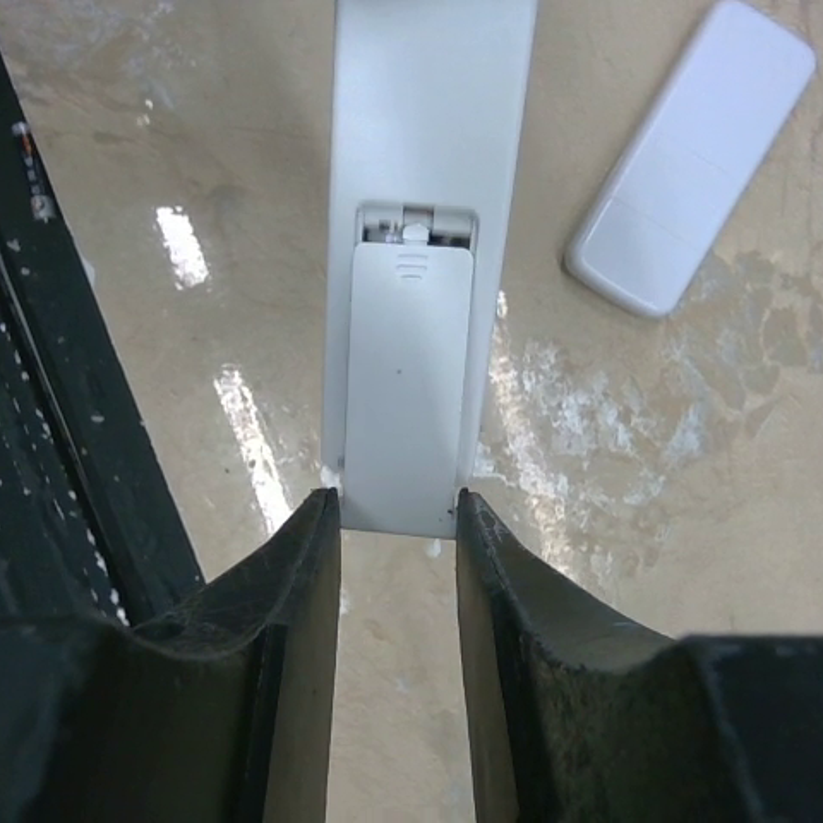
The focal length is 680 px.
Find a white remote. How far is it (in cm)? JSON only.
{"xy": [676, 184], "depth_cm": 28.8}
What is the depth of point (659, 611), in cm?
32.9
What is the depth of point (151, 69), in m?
0.292
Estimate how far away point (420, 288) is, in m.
0.130
